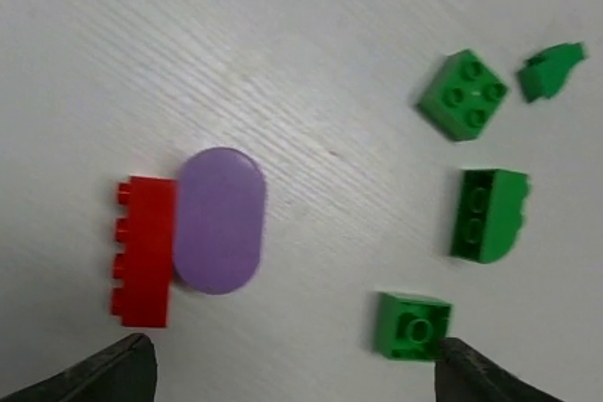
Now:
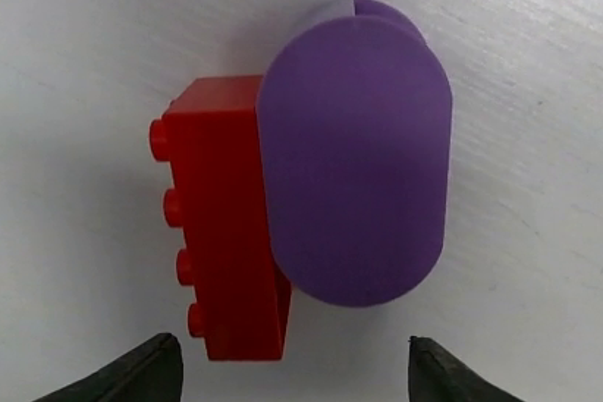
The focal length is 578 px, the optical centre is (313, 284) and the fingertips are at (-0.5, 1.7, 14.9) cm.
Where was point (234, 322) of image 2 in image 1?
[142, 303]
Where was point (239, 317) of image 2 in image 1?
[146, 300]
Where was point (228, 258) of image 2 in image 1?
[146, 263]
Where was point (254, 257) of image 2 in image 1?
[162, 263]
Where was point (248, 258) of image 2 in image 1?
[158, 264]
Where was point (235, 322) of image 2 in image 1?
[143, 303]
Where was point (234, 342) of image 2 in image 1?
[139, 315]
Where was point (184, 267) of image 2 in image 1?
[118, 268]
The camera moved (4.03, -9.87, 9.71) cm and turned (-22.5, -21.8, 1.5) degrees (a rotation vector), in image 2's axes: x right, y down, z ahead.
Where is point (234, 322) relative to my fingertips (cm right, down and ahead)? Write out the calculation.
Same point in image 1: (142, 303)
Lens distortion: small
Without the rotation = (142, 303) rotated by (22.5, 21.8, -1.5) degrees = (363, 69)
Disparity in y = 69 − 322 = -253 px
Pixels from centre = 69 − 284 = -215 px
Depth = (focal length × move down − pixels from centre × move ahead) / disparity = (578 × (-9.87) − (-215) × 9.71) / (-253) = (-5704.86 − (-2087.65)) / (-253) = -3617.21 / (-253) = 14.3 cm
Right of the camera = (x − centre x) × depth / focal length = (234 − 313) × 14.3 / 578 = -2.0 cm
Down from the camera = (y − centre y) × depth / focal length = (322 − 284) × 14.3 / 578 = 0.9 cm
Offset = (right, down, depth) − fingertips = (-2.0, 0.9, 14.3) − (-0.5, 1.7, 14.9) = (-1.5, -0.8, -0.6) cm
Between the fingers? yes
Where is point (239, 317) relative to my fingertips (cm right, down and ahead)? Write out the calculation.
Same point in image 1: (146, 300)
Lens distortion: small
Without the rotation = (146, 300) rotated by (22.5, 21.8, -1.5) degrees = (367, 66)
Disparity in y = 66 − 317 = -251 px
Pixels from centre = 66 − 284 = -218 px
Depth = (focal length × move down − pixels from centre × move ahead) / disparity = (578 × (-9.87) − (-218) × 9.71) / (-251) = (-5704.86 − (-2116.78)) / (-251) = -3588.08 / (-251) = 14.3 cm
Right of the camera = (x − centre x) × depth / focal length = (239 − 313) × 14.3 / 578 = -1.8 cm
Down from the camera = (y − centre y) × depth / focal length = (317 − 284) × 14.3 / 578 = 0.8 cm
Offset = (right, down, depth) − fingertips = (-1.8, 0.8, 14.3) − (-0.5, 1.7, 14.9) = (-1.3, -0.9, -0.6) cm
Between the fingers? maybe
